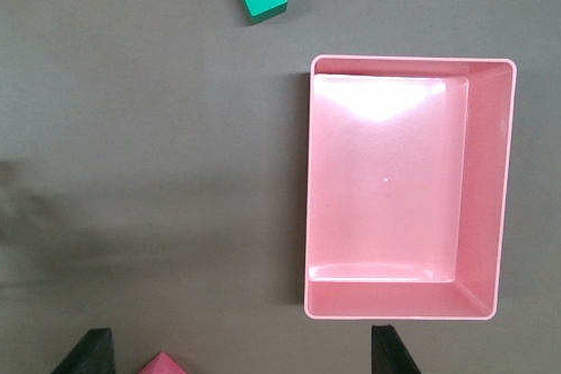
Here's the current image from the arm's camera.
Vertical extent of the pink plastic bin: 86 mm
